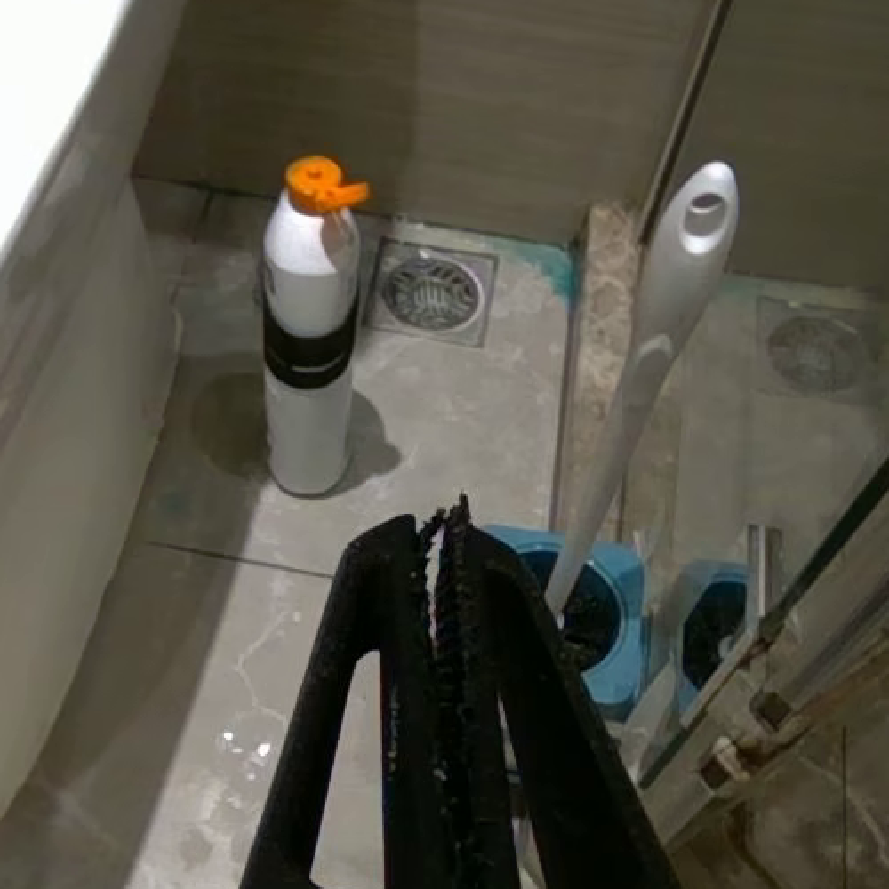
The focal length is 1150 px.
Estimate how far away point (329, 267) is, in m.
0.671
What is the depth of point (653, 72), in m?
0.826
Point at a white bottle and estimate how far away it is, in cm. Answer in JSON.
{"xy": [313, 240], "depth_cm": 65.8}
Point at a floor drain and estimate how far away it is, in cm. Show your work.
Position in the image: (431, 294)
Endpoints: (384, 277), (477, 308)
Span in the image = √((477 - 384)² + (308 - 277)²) = 98 px
Physical span ≈ 8.3 cm
Depth = focal length · physical span / span in the image = 1150 · 8.3 / 98 = 97.4 cm
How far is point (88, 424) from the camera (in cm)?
74.0
